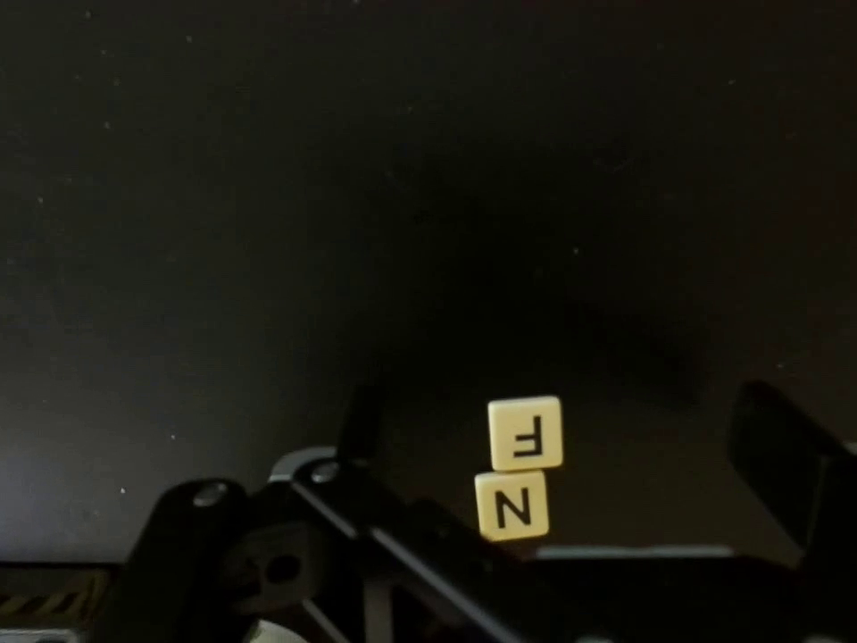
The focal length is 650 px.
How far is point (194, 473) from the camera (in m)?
0.178
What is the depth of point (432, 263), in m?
0.167
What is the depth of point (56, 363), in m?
0.170
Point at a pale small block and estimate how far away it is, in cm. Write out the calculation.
Position in the image: (525, 421)
Opposite edges: (489, 436), (561, 431)
Apparent size = sqrt((561 - 489)**2 + (436 - 431)**2) = 72 px
Real size ~ 2.0 cm
Distance from the camera = focal length * real size / apparent size = 650 * 2.0 / 72 = 18.1 cm
